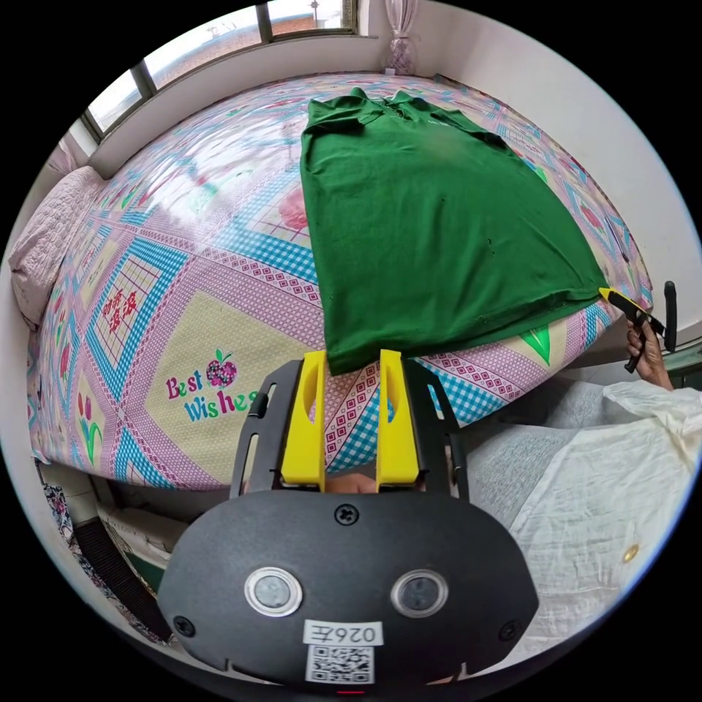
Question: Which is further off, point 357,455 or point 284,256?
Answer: point 284,256

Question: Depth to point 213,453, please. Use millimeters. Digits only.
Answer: 166

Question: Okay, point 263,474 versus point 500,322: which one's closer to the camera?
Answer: point 263,474

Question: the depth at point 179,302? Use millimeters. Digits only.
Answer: 190

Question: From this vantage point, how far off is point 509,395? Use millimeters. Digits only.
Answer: 180

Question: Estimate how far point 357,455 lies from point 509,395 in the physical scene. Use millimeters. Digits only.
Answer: 169

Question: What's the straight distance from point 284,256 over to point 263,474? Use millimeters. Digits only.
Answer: 206

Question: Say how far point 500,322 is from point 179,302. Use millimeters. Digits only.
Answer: 374

